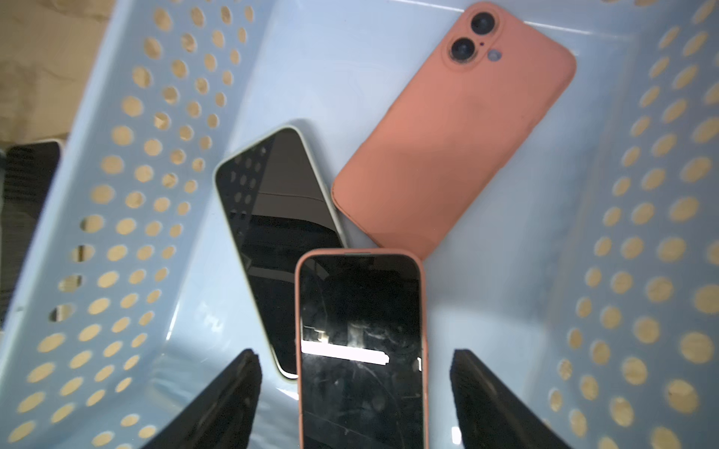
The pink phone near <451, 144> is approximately three inches in width.
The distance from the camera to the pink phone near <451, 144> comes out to six inches.
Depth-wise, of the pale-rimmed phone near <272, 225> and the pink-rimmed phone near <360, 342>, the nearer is the pink-rimmed phone.
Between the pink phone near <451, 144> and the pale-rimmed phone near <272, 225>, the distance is five inches.
